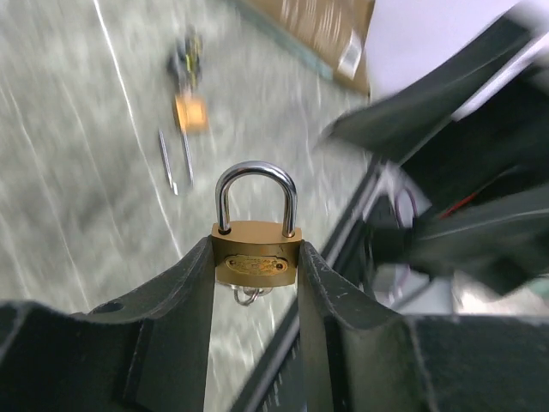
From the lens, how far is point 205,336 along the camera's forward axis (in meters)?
0.110

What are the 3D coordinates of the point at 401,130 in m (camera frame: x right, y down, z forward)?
(0.064, -0.039, 0.167)

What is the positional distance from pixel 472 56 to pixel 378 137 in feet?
0.187

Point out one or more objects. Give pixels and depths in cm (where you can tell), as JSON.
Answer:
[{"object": "steel shackle", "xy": [255, 180]}, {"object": "small metal ring", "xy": [248, 296]}, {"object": "brass padlock", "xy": [255, 262], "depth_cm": 14.2}]

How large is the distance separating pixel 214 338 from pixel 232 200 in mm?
131

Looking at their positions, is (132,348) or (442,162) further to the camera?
(442,162)

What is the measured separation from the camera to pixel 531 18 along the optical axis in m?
0.150

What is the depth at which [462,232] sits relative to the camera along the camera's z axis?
0.116 m

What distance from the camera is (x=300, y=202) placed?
0.414 metres

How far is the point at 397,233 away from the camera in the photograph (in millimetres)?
479

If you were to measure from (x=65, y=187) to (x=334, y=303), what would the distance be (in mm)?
219

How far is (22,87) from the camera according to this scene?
0.706 ft

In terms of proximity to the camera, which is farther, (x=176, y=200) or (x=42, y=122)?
(x=176, y=200)

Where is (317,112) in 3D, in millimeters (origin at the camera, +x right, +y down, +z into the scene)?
(60, -130, 457)

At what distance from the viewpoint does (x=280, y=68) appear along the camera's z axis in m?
0.406

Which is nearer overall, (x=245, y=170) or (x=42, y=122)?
(x=245, y=170)

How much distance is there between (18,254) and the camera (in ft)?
0.677

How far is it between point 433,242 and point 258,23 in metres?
0.358
